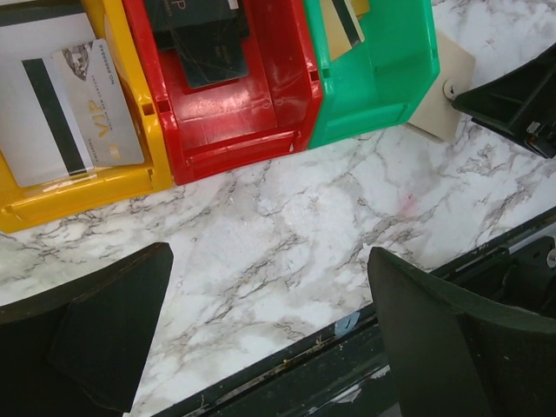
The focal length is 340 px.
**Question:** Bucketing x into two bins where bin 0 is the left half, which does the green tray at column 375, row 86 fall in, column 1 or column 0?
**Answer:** Column 1

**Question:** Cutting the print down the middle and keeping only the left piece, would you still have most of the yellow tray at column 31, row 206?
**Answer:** Yes

